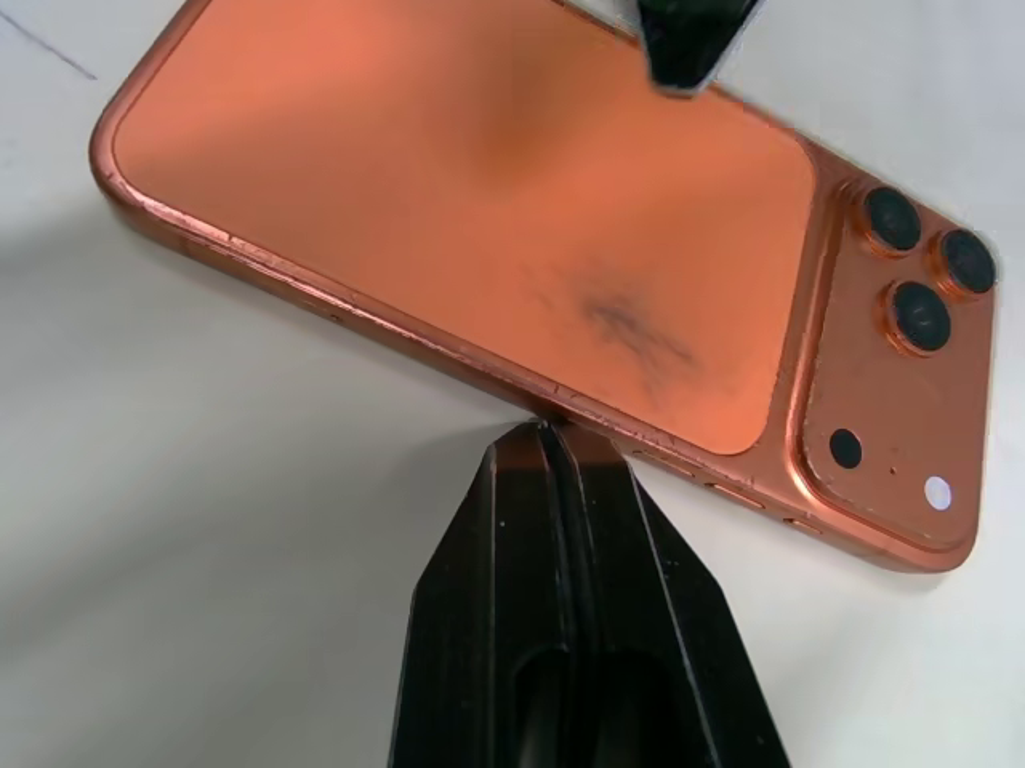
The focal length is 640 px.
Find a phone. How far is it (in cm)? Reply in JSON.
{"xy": [468, 180], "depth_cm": 9.8}
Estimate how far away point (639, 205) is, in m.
0.107
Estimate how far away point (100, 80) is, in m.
0.097
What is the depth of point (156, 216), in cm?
8.5
